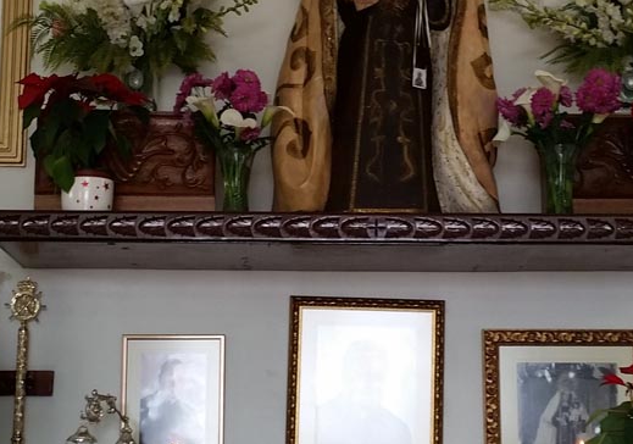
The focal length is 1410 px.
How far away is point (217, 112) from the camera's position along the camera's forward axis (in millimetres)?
3868

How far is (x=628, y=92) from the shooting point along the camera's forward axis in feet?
13.2

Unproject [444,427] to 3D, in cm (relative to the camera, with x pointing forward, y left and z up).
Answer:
(403, -37, -59)

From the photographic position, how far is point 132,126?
12.9 ft

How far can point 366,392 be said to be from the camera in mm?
4044

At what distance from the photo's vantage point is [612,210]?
3.94 m

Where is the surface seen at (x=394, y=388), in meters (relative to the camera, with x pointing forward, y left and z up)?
(4.04, -0.22, -0.48)

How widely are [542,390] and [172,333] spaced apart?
1075 millimetres

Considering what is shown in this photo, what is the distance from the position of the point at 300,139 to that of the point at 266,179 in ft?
0.88

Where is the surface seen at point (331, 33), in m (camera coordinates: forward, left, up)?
(4.06, -0.04, 0.54)

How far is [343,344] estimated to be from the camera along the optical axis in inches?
160

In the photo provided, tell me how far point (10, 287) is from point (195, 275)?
53 centimetres

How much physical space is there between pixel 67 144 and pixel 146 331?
620 millimetres

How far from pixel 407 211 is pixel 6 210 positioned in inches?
42.0

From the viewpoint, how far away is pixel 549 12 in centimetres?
408

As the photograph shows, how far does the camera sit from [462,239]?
3.65 meters

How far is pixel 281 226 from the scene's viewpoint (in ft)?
12.0

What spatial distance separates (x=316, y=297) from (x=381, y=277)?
197 mm
